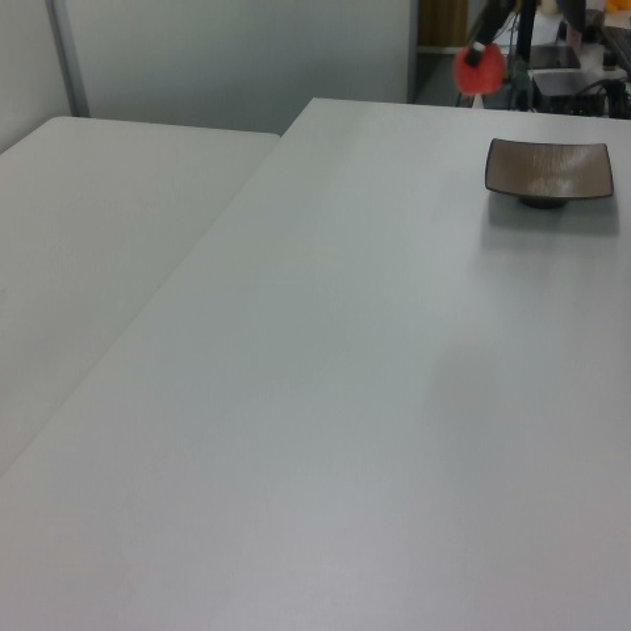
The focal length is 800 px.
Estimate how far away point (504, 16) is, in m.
1.137
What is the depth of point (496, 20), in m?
1.150
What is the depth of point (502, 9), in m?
1.133
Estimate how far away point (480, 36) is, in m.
1.170
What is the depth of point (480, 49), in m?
1.196
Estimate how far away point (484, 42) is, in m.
1.185
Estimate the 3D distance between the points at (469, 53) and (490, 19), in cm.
7.2
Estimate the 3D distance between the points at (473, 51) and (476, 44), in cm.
1.2
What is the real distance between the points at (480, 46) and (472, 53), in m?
0.015
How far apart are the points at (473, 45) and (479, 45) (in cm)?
1.1
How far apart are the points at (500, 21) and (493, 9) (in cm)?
2.0
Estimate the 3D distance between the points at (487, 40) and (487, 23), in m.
0.026
